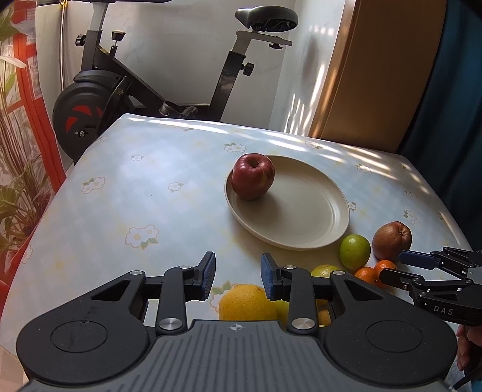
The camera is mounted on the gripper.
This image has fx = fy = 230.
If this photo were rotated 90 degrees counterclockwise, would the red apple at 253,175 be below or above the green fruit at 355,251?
Below
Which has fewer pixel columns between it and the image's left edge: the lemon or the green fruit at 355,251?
The lemon
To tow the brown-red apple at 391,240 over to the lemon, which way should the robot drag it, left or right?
Left
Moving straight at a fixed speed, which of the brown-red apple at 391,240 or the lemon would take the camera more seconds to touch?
The brown-red apple
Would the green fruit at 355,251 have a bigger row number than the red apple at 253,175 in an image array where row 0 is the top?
Yes
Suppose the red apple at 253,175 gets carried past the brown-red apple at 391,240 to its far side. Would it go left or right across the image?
Right
